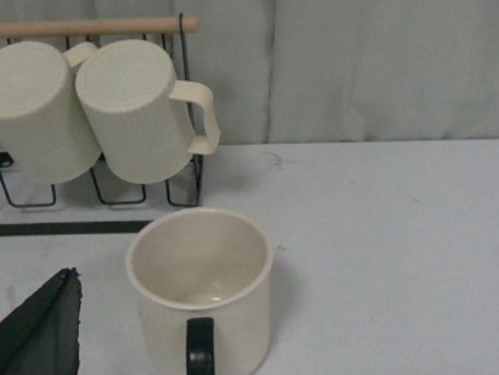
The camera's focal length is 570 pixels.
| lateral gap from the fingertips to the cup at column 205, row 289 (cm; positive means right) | -4 |
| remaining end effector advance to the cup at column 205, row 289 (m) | 0.25 |
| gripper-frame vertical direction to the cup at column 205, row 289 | down |
